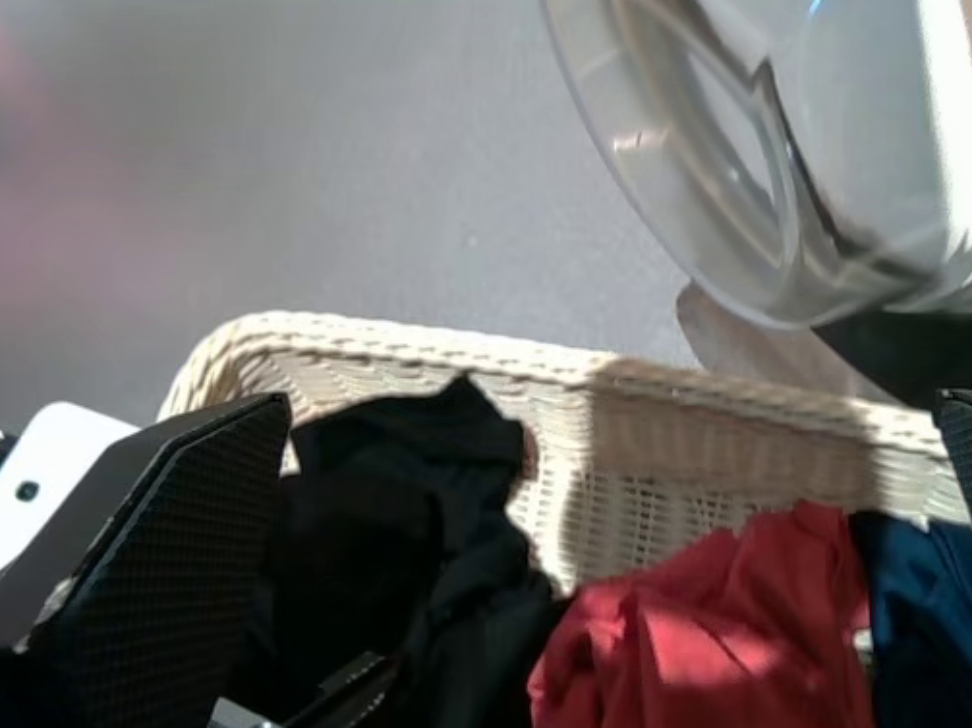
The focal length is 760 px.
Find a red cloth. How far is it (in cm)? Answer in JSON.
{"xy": [698, 680], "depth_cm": 25.4}
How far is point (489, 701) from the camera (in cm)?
27.3
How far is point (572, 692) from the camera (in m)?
0.277
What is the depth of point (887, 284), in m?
0.278
